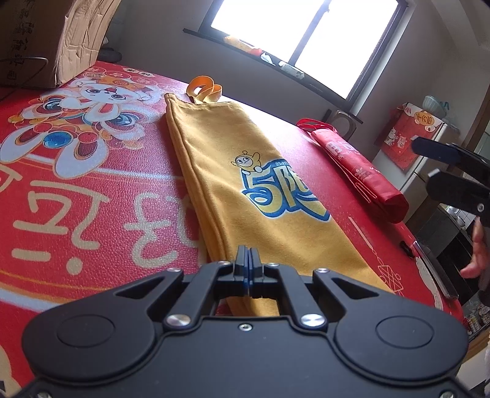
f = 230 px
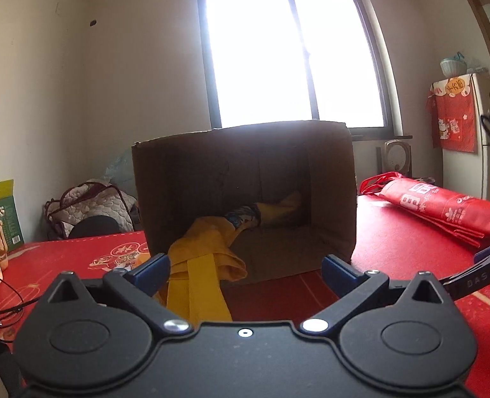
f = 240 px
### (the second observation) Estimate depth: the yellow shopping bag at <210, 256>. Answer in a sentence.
I'd estimate 26.0 cm.

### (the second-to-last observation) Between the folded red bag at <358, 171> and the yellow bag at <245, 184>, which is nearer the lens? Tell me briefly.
the yellow bag

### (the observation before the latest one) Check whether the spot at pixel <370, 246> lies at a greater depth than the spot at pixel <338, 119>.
No

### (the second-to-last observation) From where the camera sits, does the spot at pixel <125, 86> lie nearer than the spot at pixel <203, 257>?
No

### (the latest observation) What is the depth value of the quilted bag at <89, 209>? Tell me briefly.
About 92.0 cm from the camera.

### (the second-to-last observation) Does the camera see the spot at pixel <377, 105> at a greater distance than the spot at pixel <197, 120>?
Yes

